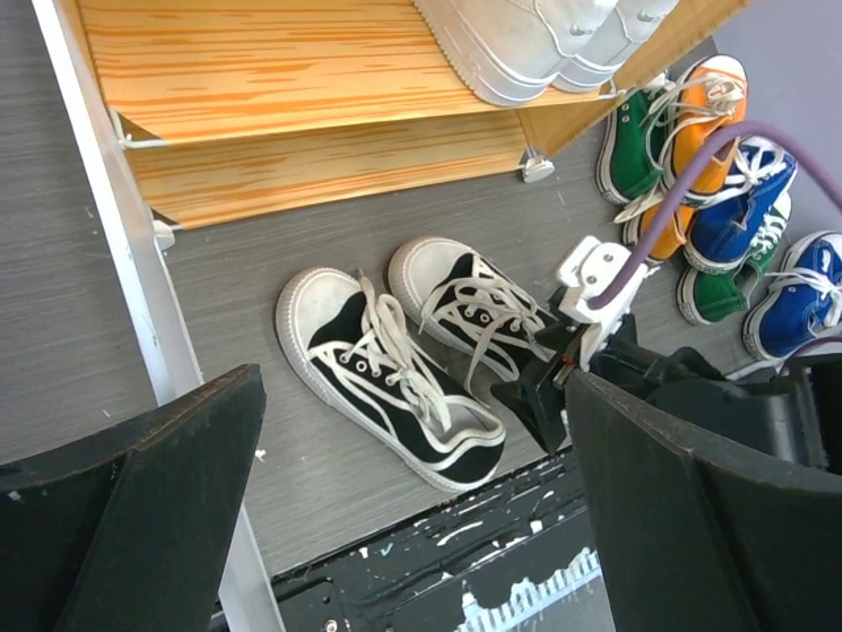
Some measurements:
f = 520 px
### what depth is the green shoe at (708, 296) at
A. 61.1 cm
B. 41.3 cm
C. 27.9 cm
A

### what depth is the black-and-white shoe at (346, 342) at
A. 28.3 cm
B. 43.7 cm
B

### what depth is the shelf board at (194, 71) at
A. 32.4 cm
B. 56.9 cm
A

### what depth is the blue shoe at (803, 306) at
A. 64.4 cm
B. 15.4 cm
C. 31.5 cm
A

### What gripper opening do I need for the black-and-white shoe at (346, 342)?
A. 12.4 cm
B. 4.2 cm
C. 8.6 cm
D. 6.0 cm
C

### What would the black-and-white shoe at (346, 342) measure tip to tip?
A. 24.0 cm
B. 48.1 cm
A

